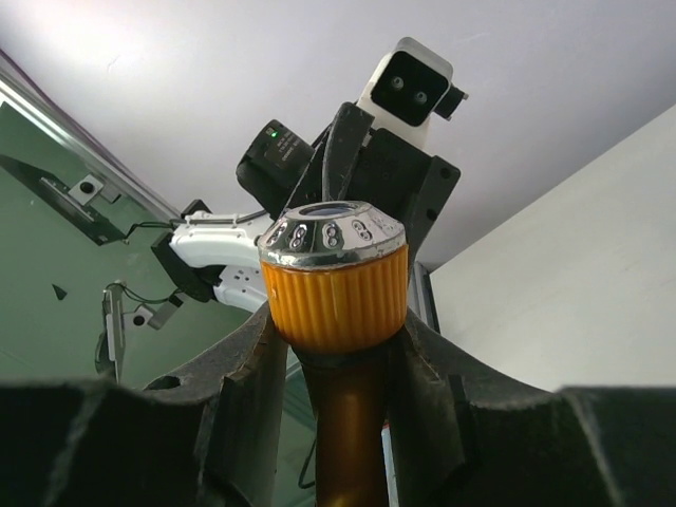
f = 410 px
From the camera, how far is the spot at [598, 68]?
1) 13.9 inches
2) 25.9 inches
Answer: 2
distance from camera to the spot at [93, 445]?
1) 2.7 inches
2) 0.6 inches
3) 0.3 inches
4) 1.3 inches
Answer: 4
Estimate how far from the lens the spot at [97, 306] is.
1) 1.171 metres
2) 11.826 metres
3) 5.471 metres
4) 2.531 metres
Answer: 1
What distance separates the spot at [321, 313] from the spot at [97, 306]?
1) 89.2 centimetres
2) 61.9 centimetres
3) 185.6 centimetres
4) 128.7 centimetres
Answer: 4
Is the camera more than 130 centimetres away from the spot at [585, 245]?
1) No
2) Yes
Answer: 1
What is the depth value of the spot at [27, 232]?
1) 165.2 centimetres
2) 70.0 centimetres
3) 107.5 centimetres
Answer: 3
